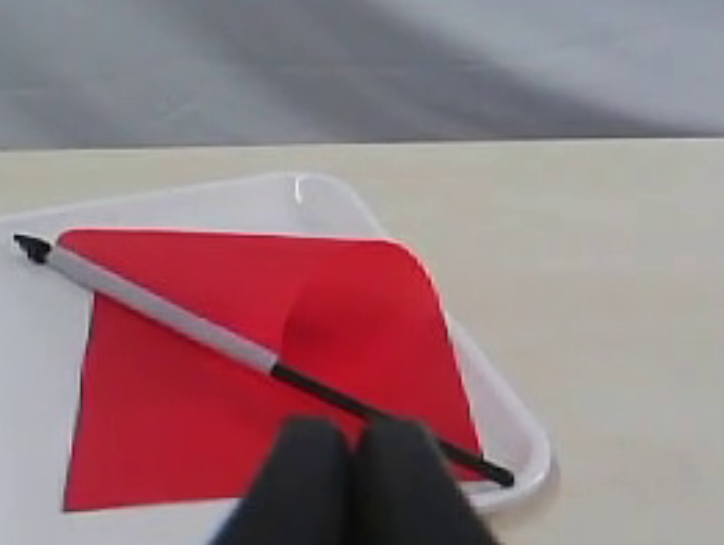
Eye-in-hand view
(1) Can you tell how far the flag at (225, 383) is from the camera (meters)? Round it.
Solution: 0.52 meters
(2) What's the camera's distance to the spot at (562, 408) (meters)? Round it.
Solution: 0.51 meters
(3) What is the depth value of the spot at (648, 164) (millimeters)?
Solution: 681 millimeters
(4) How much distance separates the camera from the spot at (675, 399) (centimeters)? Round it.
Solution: 51 centimeters
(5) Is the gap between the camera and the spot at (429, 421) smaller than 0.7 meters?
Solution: yes
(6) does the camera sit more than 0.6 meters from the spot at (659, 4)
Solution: yes
